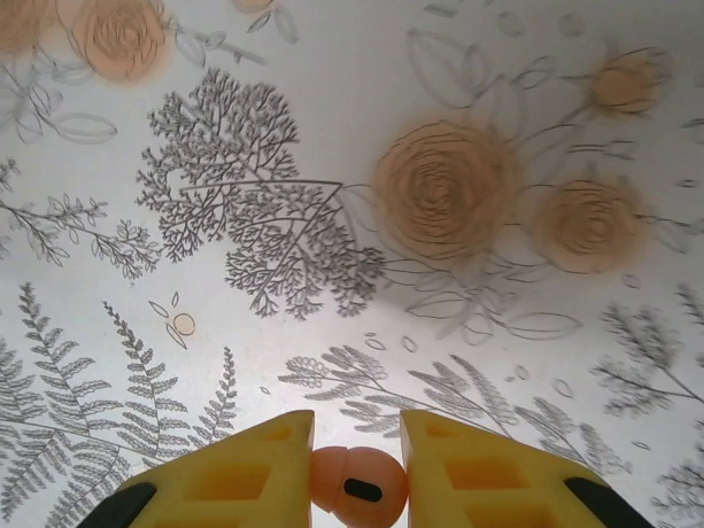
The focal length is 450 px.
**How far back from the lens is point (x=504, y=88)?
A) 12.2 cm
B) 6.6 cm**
A

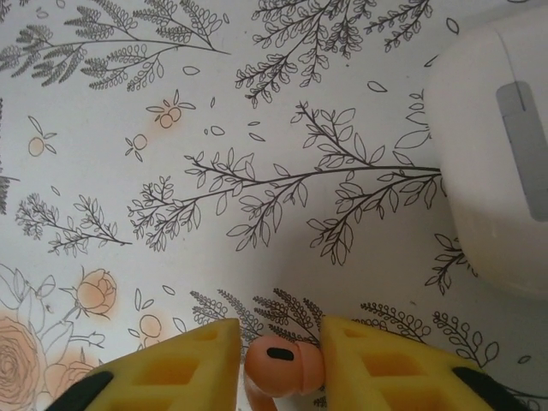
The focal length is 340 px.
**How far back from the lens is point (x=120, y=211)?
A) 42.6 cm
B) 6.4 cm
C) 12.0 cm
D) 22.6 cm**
C

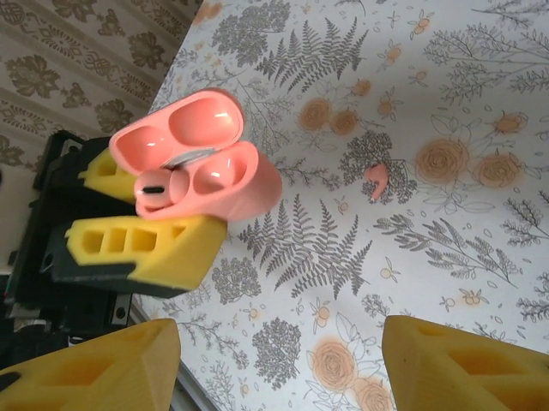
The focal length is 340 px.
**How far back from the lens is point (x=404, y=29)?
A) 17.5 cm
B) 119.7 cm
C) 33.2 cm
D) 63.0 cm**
C

